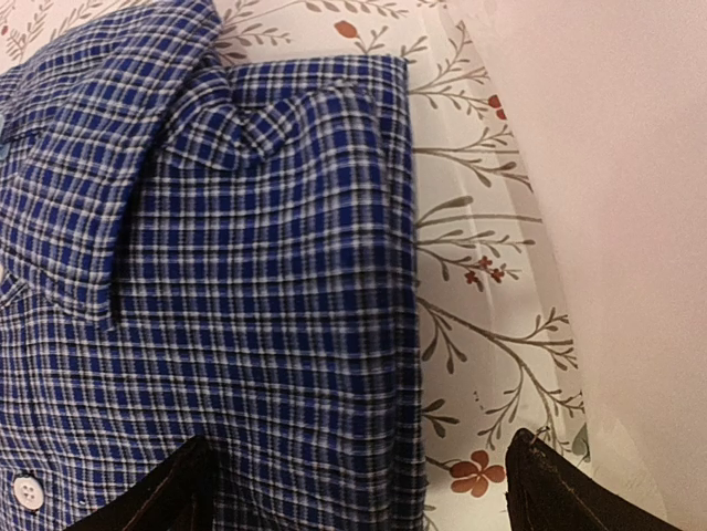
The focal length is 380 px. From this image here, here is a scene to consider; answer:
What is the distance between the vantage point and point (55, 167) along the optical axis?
0.078 metres

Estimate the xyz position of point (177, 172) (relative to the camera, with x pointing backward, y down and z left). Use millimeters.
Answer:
(-89, -24, 47)

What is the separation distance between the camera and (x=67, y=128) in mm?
80

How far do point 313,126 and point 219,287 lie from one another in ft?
0.153

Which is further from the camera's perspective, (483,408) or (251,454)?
(483,408)

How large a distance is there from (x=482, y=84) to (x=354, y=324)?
9.5 centimetres

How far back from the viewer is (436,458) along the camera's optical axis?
108 millimetres

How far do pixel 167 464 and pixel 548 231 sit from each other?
12.8 cm

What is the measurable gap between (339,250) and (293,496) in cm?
6.3

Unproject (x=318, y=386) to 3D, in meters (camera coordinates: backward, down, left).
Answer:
(-0.083, 0.028, 0.009)

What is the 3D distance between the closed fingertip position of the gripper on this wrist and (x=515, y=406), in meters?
0.053

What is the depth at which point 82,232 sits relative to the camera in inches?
3.09

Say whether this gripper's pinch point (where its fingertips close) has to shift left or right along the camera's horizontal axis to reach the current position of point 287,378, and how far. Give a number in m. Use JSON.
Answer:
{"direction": "left", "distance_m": 0.018}

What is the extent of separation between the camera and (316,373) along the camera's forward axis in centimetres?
8.4

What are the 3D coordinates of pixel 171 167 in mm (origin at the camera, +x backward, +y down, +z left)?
(-89, -25, 48)

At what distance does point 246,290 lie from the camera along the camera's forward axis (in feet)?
0.300

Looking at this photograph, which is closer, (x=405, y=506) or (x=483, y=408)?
(x=405, y=506)

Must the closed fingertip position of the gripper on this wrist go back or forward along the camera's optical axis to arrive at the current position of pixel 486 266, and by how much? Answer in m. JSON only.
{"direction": "forward", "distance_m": 0.019}

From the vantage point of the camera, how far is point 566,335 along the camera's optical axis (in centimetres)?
11.0

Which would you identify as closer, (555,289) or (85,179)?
(85,179)

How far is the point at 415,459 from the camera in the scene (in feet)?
0.304

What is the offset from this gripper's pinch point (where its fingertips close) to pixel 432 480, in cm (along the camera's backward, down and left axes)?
(-1.5, 1.9, -2.4)

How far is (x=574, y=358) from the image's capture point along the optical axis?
11.0cm

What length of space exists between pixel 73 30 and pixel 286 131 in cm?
11.3

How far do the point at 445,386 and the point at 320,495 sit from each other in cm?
5.0
